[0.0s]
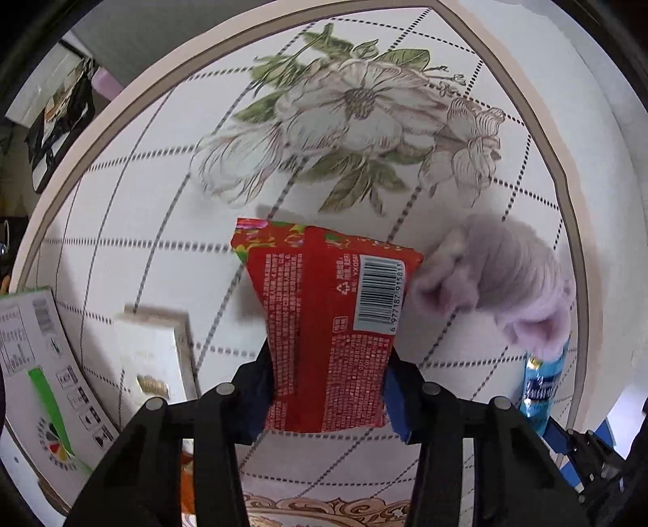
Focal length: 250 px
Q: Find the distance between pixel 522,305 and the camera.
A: Looking through the camera, pixel 522,305 is about 11.2 centimetres away.
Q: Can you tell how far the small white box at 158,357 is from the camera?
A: The small white box at 158,357 is at a depth of 11.9 centimetres.
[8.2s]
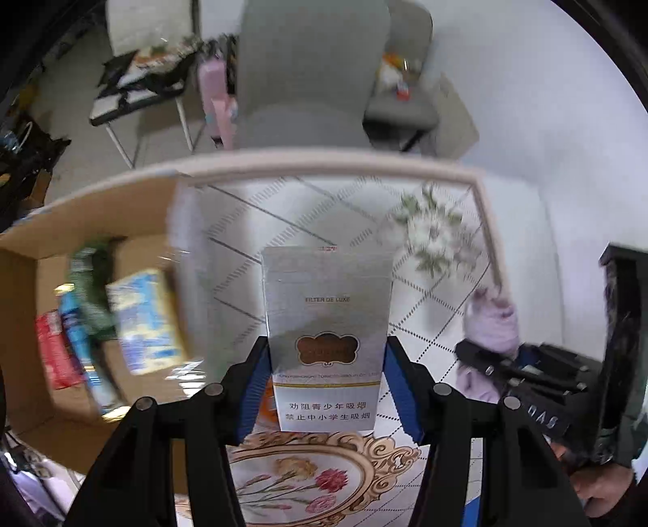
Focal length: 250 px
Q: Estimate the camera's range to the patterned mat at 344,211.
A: The range from the camera to the patterned mat at 344,211 is 29.9 centimetres.
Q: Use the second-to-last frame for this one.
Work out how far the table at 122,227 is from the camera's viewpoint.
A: Relative to the camera, the table at 122,227 sits at a depth of 10.9 centimetres.
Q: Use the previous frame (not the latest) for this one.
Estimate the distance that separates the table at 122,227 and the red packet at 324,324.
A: distance from the table at 122,227 to the red packet at 324,324 is roughly 13.2 centimetres
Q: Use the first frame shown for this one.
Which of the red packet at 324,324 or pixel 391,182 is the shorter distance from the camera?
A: When the red packet at 324,324 and pixel 391,182 are compared by distance to the camera, the closer is the red packet at 324,324.
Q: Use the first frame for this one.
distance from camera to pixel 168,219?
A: Pixel 168,219 lies at roughly 11.0 centimetres from the camera.
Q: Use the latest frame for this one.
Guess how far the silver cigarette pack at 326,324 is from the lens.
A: The silver cigarette pack at 326,324 is at a depth of 10.2 centimetres.
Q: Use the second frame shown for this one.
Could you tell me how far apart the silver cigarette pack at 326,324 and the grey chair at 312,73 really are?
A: The segment joining the silver cigarette pack at 326,324 and the grey chair at 312,73 has a length of 69.9 centimetres.
